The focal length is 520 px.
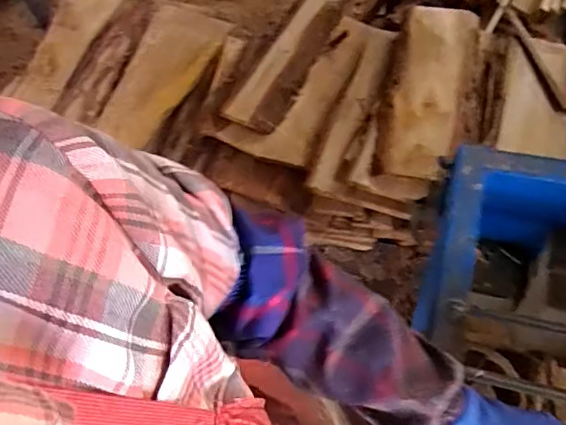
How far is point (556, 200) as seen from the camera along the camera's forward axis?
2.350 feet

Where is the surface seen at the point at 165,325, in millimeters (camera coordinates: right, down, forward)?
(-52, 50, 232)

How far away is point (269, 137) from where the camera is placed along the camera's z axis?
3.999 ft

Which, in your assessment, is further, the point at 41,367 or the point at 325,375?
the point at 325,375

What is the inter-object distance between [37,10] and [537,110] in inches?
61.37

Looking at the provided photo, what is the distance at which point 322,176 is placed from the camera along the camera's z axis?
115.4cm

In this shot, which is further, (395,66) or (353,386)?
(395,66)

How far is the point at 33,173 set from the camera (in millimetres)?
192

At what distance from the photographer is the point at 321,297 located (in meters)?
0.40

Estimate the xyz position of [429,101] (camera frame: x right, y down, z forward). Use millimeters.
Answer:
(324, -243, 1148)

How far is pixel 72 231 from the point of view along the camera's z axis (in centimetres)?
19.4

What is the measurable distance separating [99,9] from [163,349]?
1538 millimetres

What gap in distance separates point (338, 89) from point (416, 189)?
377 millimetres

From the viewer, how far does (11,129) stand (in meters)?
0.20

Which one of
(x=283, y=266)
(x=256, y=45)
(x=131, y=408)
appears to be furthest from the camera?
(x=256, y=45)

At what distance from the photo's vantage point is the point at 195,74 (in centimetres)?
149.9

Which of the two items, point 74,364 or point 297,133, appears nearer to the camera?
point 74,364

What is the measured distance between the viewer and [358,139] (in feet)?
3.77

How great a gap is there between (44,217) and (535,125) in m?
1.14

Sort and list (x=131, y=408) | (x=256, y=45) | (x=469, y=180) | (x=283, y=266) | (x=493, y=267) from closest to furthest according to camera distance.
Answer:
(x=131, y=408), (x=283, y=266), (x=469, y=180), (x=493, y=267), (x=256, y=45)

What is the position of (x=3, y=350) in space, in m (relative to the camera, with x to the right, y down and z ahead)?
(-0.095, 0.047, 0.180)

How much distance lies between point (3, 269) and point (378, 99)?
43.64 inches

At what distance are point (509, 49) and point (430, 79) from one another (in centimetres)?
26.5
